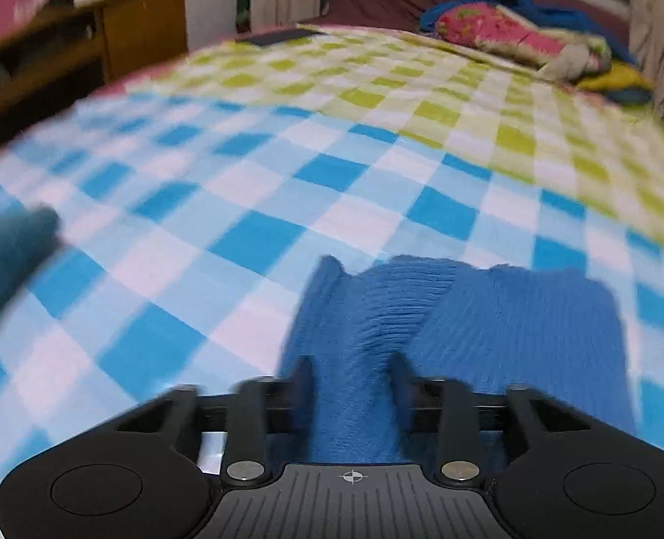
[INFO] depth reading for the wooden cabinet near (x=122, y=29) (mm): 834
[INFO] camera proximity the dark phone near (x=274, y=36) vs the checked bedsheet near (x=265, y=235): checked bedsheet
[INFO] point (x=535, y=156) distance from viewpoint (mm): 394
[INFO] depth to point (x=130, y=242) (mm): 265
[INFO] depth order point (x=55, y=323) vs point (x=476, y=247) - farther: point (x=476, y=247)
